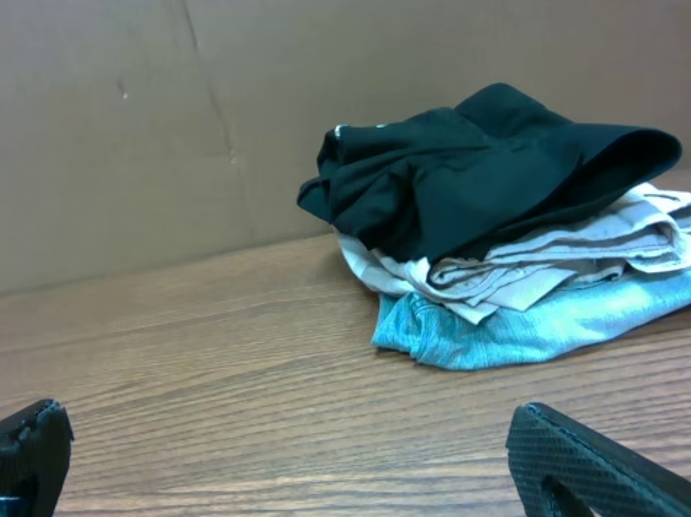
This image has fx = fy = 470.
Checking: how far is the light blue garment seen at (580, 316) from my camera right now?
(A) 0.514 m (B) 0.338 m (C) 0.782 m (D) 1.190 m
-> (B) 0.338 m
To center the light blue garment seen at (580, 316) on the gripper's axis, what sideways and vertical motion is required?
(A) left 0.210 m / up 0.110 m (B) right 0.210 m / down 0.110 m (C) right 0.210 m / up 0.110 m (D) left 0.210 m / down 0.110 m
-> (B) right 0.210 m / down 0.110 m
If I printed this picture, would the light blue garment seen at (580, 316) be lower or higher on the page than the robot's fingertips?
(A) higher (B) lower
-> (A) higher
